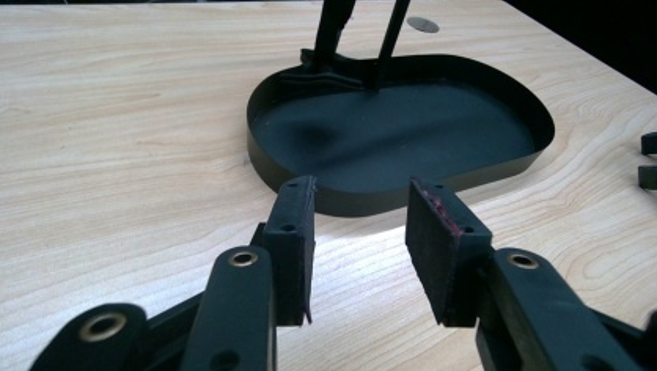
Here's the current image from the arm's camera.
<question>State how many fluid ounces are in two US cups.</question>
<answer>There are 16 US fluid ounces in two US cups.</answer>
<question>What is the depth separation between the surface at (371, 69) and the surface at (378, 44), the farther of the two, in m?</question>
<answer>roughly 0.089 m</answer>
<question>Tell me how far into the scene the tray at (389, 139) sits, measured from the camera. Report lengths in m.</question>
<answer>roughly 0.311 m</answer>
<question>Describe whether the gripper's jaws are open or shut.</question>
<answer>Open</answer>
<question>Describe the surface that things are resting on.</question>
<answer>Things are resting on a light surface with a wood-grain pattern.</answer>
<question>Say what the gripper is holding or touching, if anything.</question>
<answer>The gripper isn't holding anything; there is an empty gap between its jaws.</answer>
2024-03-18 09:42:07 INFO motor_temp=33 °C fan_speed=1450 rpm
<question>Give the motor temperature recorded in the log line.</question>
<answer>33 °C</answer>
